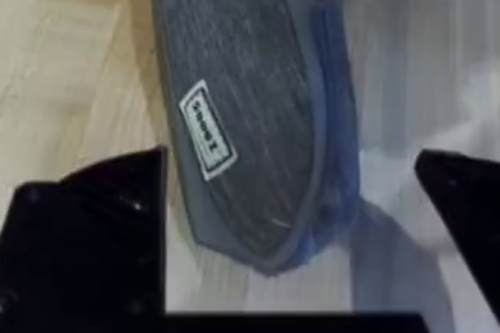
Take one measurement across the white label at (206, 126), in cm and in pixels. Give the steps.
True size ≈ 3.7 cm
Edges: (193, 87), (222, 172)
Apparent size = √((222 − 193)² + (172 − 87)²) = 90 px
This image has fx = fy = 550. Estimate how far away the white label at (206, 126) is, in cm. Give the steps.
Depth = focal length × true size / apparent size = 550 × 3.7 / 90 = 22.6 cm
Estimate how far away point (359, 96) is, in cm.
29.3
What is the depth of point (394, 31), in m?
0.31
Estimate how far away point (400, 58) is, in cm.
30.6
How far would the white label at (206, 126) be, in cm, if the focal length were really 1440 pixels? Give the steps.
Depth = focal length × true size / apparent size = 1440 × 3.7 / 90 = 59.2 cm
